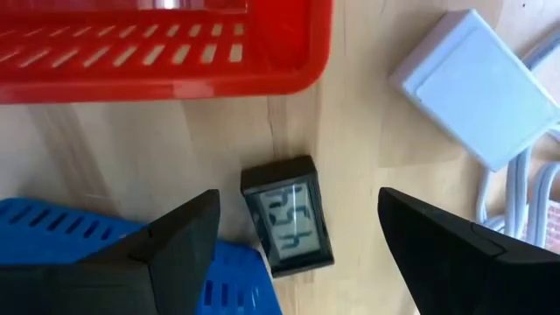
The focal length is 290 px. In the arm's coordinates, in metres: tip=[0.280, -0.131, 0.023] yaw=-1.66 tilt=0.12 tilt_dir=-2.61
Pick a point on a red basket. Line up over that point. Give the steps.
Red basket: pixel (94, 49)
Where the gripper would land: (298, 175)
Gap right in the image ~ -0.060 m
Gap up in the image ~ 0.057 m
Image right, in the arm's axes = (cos(yaw), sin(yaw)) = (cos(-1.66), sin(-1.66)) = (-0.089, -0.996)
Image up, in the arm's axes = (-sin(yaw), cos(yaw)) = (0.996, -0.089)
Move = gap right * image right + gap up * image up = -0.060 * (-0.089, -0.996) + 0.057 * (0.996, -0.089) = (0.062, 0.055) m
New position = tip + move = (0.280, -0.131) + (0.062, 0.055) = (0.342, -0.076) m
Length of the move = sqrt(0.062**2 + 0.055**2) = 0.083 m
Lined up already (within 0.02 m)? 0.083 >= 0.02, so no
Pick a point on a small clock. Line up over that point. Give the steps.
Small clock: pixel (281, 192)
Where the gripper would land: (298, 175)
Gap right in the image ~ -0.007 m
Gap up in the image ~ -0.009 m
Image right, in the arm's axes = (cos(yaw), sin(yaw)) = (cos(-1.66), sin(-1.66)) = (-0.089, -0.996)
Image up, in the arm's axes = (-sin(yaw), cos(yaw)) = (0.996, -0.089)
Move = gap right * image right + gap up * image up = -0.007 * (-0.089, -0.996) + (-0.009) * (0.996, -0.089) = (-0.008, 0.008) m
New position = tip + move = (0.280, -0.131) + (-0.008, 0.008) = (0.272, -0.123) m
Length of the move = sqrt((-0.008)**2 + 0.008**2) = 0.011 m
Lined up already (within 0.02 m)? 0.011 < 0.02, so yes
